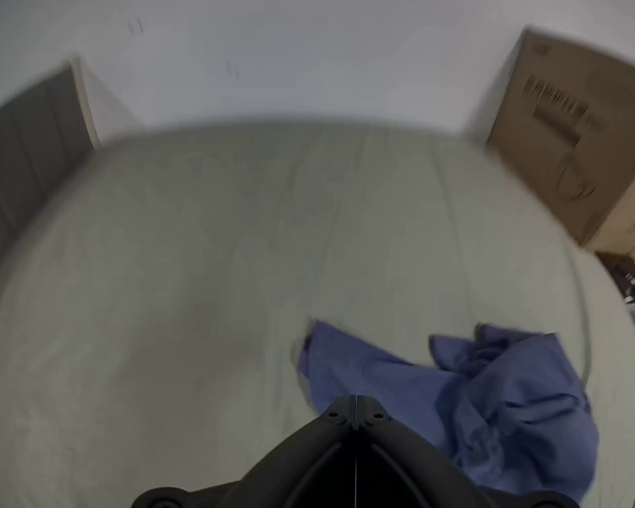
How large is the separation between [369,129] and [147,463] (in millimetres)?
916

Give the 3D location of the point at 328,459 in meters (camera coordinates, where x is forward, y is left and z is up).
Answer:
(0.066, -0.001, -0.059)

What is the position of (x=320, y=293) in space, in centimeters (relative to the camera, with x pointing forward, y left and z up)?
(37.0, -0.4, -5.3)

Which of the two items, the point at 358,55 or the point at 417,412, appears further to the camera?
the point at 358,55

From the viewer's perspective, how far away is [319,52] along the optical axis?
0.712 m

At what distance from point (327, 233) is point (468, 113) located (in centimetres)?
79.6

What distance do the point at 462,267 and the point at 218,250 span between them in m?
0.388

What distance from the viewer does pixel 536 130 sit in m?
0.622

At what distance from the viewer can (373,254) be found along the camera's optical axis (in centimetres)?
42.2

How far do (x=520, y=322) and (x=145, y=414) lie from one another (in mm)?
522

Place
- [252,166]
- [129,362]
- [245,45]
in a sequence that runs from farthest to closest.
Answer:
[245,45]
[252,166]
[129,362]

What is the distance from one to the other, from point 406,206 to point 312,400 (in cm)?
39.4

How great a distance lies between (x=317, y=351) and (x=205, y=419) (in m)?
0.148

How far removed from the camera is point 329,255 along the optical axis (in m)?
0.418

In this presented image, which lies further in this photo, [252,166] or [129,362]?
[252,166]

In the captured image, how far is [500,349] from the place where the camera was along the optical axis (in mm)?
291

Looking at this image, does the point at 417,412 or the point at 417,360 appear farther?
the point at 417,360

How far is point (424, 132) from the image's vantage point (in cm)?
83.4

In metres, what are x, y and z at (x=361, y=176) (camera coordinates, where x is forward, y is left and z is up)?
(0.589, -0.093, 0.171)

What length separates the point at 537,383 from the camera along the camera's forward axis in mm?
217

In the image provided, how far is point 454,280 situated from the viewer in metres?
0.389

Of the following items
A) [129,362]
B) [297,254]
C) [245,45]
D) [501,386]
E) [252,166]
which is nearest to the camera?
[501,386]

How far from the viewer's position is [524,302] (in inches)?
14.17
